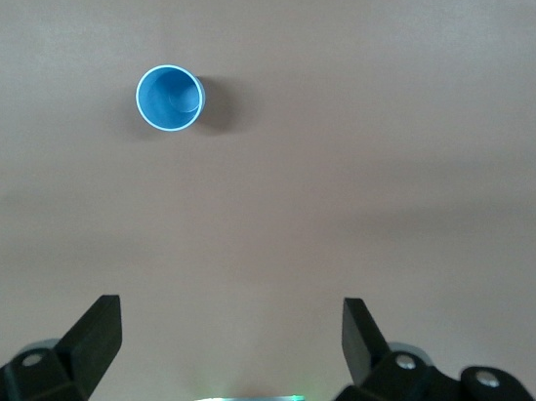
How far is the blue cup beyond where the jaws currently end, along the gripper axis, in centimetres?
Approx. 40.5 centimeters
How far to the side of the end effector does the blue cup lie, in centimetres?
Left by 11.7 centimeters
